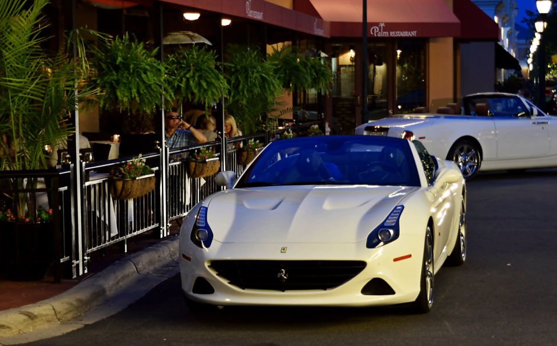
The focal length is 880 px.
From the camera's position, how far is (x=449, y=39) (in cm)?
2810

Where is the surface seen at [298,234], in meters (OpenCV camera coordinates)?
(0.14, 0.44, 6.25)

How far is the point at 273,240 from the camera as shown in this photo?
622 cm

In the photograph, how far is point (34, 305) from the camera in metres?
6.73

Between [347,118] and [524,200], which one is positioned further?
[347,118]

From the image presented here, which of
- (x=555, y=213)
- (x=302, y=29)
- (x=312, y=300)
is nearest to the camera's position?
(x=312, y=300)

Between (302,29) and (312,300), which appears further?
(302,29)

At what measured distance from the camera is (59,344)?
6037 millimetres

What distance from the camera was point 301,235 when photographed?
6.25 metres

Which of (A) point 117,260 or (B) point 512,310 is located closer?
(B) point 512,310

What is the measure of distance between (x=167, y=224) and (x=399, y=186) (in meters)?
4.07

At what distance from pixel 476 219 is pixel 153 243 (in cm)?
458

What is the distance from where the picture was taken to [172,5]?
38.4ft

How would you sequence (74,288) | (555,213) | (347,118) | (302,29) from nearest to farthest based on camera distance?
(74,288) → (555,213) → (302,29) → (347,118)

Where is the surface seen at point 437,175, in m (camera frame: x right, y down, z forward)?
(1.41, 0.02, 7.79)

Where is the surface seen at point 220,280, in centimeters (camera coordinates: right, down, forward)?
(-41, 76, 622)

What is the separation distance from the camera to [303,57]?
16.8 meters

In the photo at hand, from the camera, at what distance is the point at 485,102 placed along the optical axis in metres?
17.7

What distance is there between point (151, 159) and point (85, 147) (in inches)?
60.6

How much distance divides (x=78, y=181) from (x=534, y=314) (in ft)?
13.5

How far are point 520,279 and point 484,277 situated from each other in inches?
12.6

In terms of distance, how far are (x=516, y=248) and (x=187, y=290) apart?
452 centimetres

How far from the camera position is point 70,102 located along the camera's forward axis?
830 centimetres
